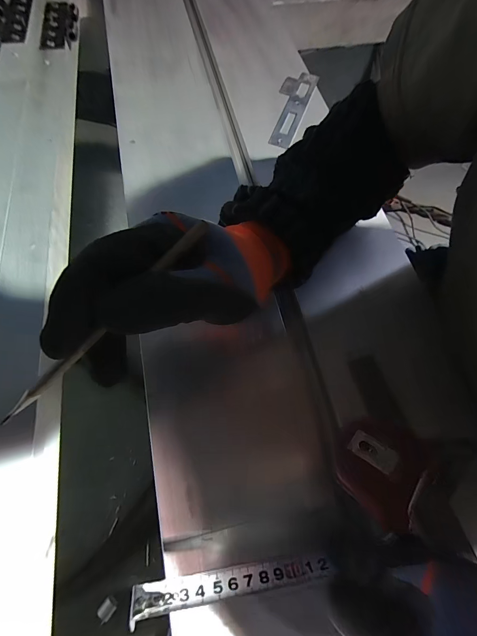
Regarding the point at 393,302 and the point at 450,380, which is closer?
the point at 450,380

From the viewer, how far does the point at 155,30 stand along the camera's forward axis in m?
0.553

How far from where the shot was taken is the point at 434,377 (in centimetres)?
33.5

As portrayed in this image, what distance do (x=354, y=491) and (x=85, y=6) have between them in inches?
37.49

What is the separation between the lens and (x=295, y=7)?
0.740 meters

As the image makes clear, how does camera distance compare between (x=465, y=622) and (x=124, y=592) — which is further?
(x=124, y=592)

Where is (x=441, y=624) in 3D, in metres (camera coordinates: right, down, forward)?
(0.101, 0.151, 0.162)

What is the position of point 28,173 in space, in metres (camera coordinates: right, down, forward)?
(-0.264, -0.181, 0.386)

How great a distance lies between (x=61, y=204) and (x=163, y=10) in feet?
1.457

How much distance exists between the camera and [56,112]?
0.451 m

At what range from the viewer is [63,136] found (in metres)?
0.440

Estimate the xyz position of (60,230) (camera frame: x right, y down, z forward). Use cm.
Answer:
(-22.2, -11.0, 38.6)

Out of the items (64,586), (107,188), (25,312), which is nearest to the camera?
(25,312)

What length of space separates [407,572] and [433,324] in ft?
0.802

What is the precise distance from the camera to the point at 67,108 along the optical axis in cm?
47.3

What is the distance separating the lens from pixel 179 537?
260 millimetres

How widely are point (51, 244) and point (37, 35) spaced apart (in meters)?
0.427

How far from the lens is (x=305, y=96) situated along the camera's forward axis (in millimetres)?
498

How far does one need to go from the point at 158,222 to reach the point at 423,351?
12.28 inches

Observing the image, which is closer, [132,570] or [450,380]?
[450,380]

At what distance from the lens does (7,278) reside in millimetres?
333

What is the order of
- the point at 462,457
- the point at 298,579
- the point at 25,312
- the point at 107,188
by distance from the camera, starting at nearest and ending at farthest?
the point at 298,579 → the point at 462,457 → the point at 25,312 → the point at 107,188

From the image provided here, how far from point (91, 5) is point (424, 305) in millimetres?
855
